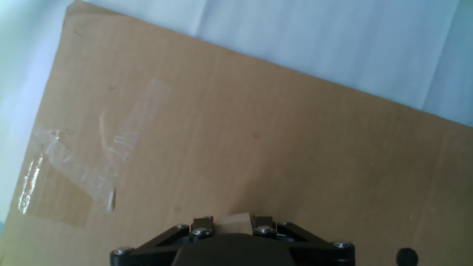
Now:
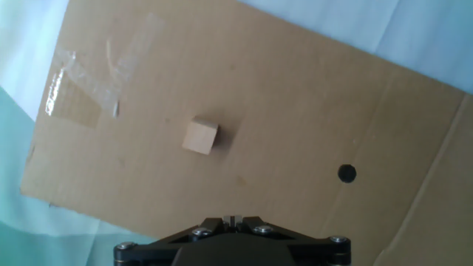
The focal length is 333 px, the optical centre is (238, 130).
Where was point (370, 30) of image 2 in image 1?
[414, 84]
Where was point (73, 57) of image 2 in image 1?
[56, 137]
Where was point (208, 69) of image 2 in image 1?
[226, 141]
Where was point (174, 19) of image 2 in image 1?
[184, 84]
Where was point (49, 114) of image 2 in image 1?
[23, 211]
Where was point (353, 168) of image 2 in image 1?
[414, 251]
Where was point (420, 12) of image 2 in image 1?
[466, 61]
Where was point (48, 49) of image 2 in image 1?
[24, 129]
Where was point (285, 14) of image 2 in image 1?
[314, 71]
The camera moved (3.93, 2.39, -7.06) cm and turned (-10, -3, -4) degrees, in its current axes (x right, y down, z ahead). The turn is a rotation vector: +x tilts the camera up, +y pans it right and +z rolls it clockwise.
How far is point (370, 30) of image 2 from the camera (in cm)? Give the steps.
Match in image 1: (414, 84)
Lens distortion: small
With the camera's turn undone = (414, 84) rotated by (10, 3, 4) degrees = (449, 34)
Shift in x = 449 - 370 = 79 px
Pixels from centre = 449 - 238 = 211 px
Depth = (focal length × move right - pixels from centre × move ahead) / shift = (333 × 3.93 - 211 × (-7.06)) / 79 = (1308.69 - (-1489.66)) / 79 = 2798.35 / 79 = 35.4 cm
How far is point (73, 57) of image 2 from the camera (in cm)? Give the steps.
Match in image 1: (56, 137)
Lens distortion: small
With the camera's turn undone = (56, 137) rotated by (10, 3, 4) degrees = (78, 67)
Shift in y = 67 - 57 = 10 px
Pixels from centre = 67 - 130 = -63 px
Depth = (focal length × move down - pixels from centre × move ahead) / shift = (333 × 2.39 - (-63) × (-7.06)) / 10 = (795.87 - 444.78) / 10 = 351.09 / 10 = 35.1 cm
